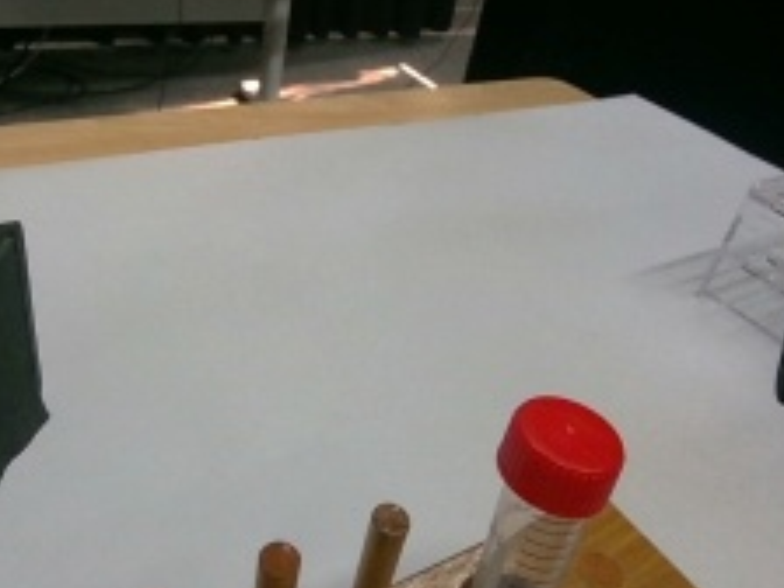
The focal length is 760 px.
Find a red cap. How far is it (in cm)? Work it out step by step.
Pixel: (561, 456)
Edge pixels: (509, 434), (614, 481)
Apparent size = sqrt((614 - 509)^2 + (481 - 434)^2) = 115 px
True size: about 1.9 cm
Depth = focal length * true size / apparent size = 760 * 1.9 / 115 = 12.6 cm
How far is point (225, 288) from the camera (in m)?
0.375
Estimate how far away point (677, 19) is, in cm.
129.1
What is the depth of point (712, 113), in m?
1.260
